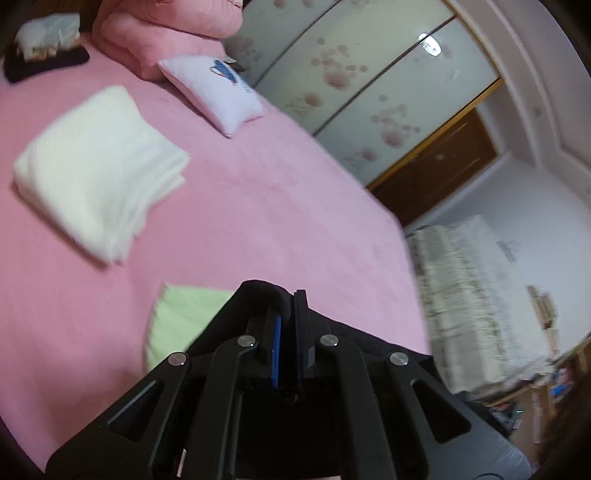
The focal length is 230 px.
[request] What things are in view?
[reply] A pink bed with a folded white cloth, a light green cloth, a black cloth, a small pillow and folded pink bedding, plus a wardrobe, a wooden door and a covered piece of furniture.
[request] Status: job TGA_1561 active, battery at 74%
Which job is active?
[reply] TGA_1561
[request] What distance is the spot at (207, 177) from the camera at?
[reply] approx. 19.6 inches
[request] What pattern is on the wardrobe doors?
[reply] Faded flowers
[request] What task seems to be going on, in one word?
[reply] Folding
[request] I'm trying to figure out how much farther back the spot at (214, 168) is than the spot at (163, 162). Any idea?
[reply] approx. 7.6 inches
[request] Say the depth of the spot at (327, 88).
[reply] approx. 66.2 inches
[request] camera to the bed seen at (258, 206) distance pls
[reply] approx. 22.4 inches
